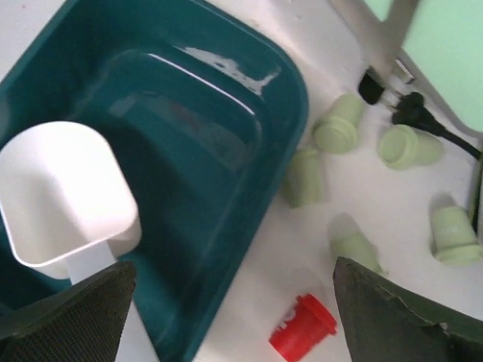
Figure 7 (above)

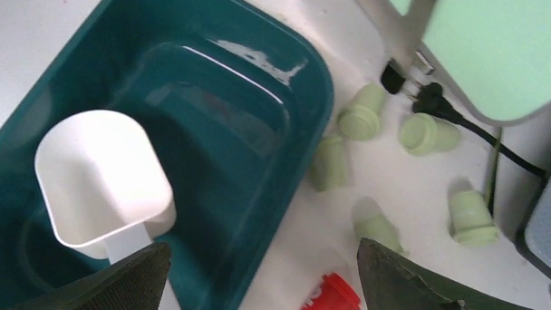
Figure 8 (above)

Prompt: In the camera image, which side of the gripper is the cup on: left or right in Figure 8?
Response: right

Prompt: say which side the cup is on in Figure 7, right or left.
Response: right

